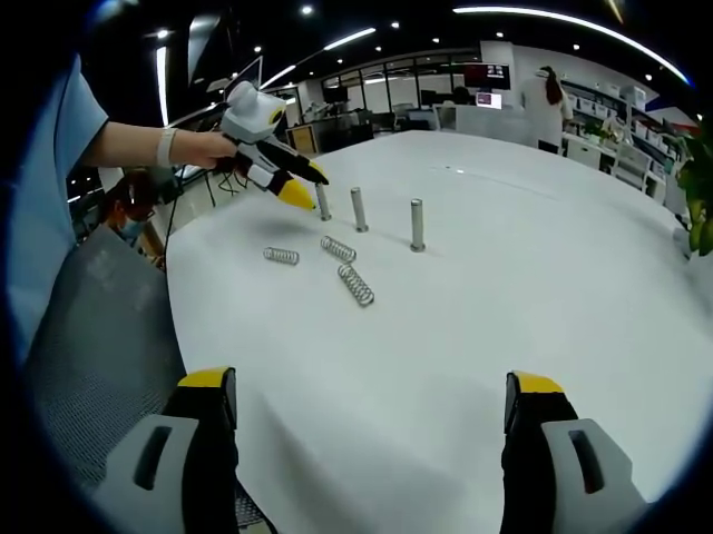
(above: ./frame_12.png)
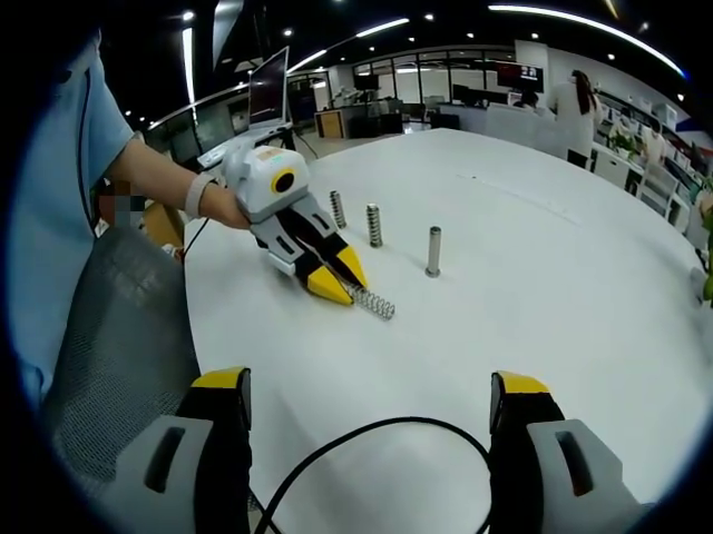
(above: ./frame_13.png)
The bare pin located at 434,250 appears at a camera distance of 23.2 cm.
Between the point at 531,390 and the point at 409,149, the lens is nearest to the point at 531,390.
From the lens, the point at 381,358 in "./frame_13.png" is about 19.1 cm away.
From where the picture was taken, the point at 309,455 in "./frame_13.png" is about 13.2 cm away.
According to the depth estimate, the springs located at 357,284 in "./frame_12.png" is 21.3 cm from the camera.
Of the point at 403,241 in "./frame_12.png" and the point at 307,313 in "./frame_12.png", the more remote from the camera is the point at 403,241 in "./frame_12.png".
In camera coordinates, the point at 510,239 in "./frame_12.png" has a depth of 25.0 cm.
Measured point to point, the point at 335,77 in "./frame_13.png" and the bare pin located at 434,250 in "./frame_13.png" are 653.9 cm apart.
